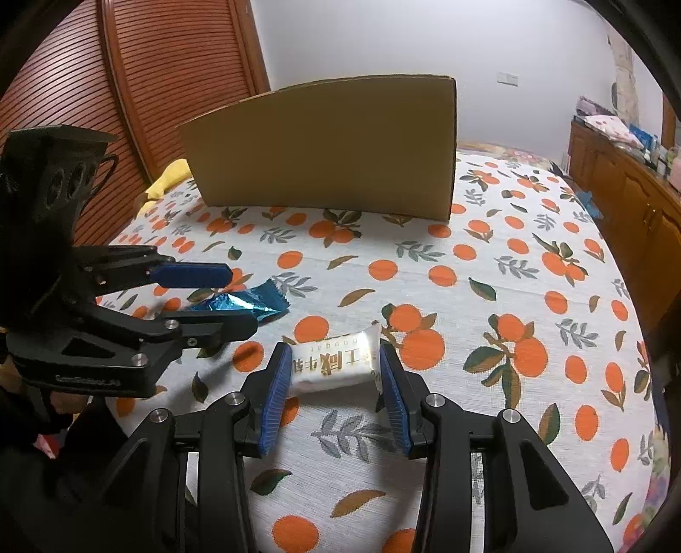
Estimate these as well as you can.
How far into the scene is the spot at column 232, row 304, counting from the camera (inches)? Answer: ~6.1 in
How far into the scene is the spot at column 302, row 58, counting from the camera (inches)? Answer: ~60.9 in
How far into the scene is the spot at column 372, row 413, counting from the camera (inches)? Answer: ~4.5 in
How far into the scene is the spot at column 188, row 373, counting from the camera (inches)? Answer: ~5.6 in
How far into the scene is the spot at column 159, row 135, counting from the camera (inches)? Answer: ~27.0 in
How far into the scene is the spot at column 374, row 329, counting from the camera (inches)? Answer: ~4.7 in
